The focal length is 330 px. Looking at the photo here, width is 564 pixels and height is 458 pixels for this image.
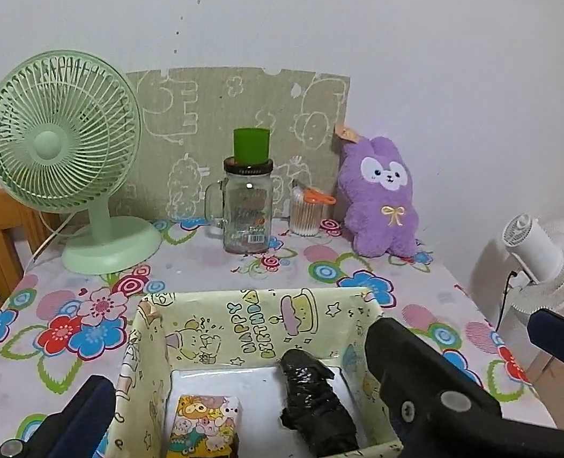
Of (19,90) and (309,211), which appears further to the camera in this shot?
(309,211)

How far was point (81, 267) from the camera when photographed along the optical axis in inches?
17.02

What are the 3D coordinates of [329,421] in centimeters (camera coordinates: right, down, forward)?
(3.9, 14.2, 21.6)

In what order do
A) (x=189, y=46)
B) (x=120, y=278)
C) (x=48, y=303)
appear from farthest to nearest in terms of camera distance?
(x=189, y=46) → (x=120, y=278) → (x=48, y=303)

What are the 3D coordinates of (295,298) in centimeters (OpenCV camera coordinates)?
(1.2, 5.7, 26.9)

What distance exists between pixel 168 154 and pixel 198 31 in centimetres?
23.3

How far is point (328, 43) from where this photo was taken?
1.709 feet

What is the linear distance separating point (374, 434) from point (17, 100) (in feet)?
1.644

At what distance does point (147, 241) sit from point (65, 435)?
0.468 meters

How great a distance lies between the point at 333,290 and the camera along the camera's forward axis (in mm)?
276

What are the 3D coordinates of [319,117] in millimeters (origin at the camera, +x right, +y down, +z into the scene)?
(70, -207, 580)

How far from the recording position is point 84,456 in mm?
66

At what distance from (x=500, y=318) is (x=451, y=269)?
18.7 cm

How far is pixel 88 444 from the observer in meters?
0.069

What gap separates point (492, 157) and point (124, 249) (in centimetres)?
79.5

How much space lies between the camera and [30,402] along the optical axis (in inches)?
8.76

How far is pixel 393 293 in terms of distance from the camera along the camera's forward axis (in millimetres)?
447

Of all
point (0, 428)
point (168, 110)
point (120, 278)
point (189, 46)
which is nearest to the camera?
point (0, 428)

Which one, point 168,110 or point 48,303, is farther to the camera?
point 168,110

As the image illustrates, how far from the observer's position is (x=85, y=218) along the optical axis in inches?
22.35

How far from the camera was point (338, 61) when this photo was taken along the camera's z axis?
538 mm

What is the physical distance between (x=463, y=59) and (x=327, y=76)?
0.311 meters
